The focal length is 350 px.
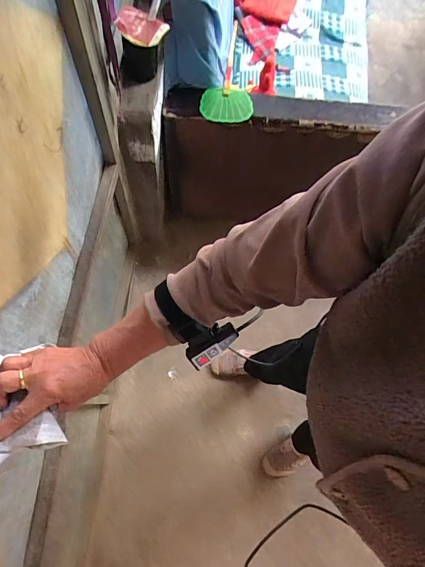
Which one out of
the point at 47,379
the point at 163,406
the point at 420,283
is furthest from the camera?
the point at 163,406

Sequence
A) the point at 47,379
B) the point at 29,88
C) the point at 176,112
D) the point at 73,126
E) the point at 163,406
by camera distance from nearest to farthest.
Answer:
the point at 47,379 → the point at 29,88 → the point at 73,126 → the point at 176,112 → the point at 163,406

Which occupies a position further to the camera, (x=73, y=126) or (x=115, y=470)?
(x=115, y=470)

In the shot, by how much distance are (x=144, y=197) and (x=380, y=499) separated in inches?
41.08

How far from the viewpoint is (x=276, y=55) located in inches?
51.03

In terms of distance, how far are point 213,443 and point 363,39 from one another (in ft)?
4.917

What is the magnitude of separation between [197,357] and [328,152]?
861 millimetres

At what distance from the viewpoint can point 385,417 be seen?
0.222 meters

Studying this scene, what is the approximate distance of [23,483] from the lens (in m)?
0.557

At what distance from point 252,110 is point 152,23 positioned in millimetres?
310

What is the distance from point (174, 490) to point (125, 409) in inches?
12.21

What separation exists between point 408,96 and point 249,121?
109.5 centimetres

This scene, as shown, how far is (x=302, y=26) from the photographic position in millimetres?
1343

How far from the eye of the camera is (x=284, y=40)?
1318 mm

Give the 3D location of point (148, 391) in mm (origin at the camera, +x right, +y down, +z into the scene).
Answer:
(-232, 389, 1206)

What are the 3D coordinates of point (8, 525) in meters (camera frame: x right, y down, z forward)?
(-0.339, 0.401, 0.520)

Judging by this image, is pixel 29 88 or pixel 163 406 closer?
pixel 29 88

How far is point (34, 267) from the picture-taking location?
1.933 ft

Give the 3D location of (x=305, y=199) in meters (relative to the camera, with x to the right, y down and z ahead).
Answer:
(0.070, -0.063, 0.290)

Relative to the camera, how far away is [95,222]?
838mm

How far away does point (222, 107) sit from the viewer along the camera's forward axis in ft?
3.158

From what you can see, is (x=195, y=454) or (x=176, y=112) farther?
(x=195, y=454)

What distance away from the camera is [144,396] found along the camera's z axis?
47.12 inches
